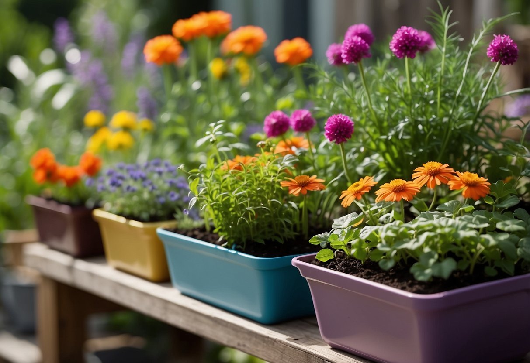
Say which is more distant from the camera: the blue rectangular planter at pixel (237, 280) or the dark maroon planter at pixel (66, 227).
the dark maroon planter

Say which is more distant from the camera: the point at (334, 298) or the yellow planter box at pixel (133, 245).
the yellow planter box at pixel (133, 245)

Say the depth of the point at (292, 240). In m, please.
about 1.53m

